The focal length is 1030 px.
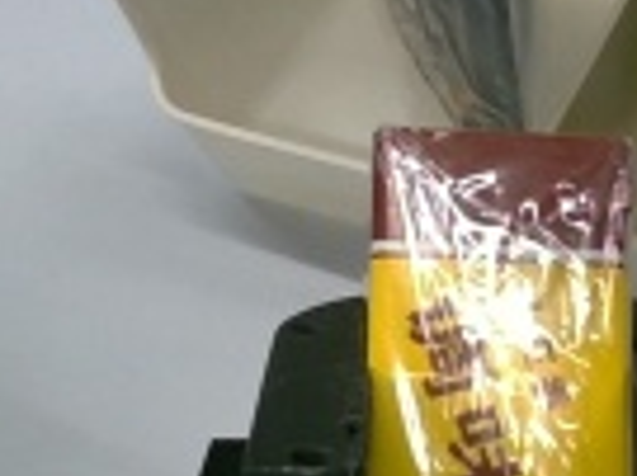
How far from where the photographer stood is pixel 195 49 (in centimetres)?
33.9

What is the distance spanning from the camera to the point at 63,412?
1.071 feet

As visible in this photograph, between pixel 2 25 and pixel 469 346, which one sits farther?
pixel 2 25

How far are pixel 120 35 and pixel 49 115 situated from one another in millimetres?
46

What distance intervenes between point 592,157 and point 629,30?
7.34 inches

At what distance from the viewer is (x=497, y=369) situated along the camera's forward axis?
0.090 meters

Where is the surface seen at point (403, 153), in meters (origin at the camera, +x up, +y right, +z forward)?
(0.008, 0.008, 0.097)

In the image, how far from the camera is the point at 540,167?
0.095 metres

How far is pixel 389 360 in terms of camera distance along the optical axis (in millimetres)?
92

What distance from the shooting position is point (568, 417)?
0.289ft

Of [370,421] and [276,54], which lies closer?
[370,421]

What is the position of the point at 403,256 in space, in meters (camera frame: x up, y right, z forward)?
(-0.002, 0.008, 0.094)

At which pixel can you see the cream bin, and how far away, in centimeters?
(219, 58), 34.9 centimeters

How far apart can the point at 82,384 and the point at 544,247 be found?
0.260 m

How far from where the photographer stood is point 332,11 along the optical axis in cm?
38.3

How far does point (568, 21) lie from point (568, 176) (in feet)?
0.881

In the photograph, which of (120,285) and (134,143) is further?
(134,143)

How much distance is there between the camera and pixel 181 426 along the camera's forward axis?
308mm
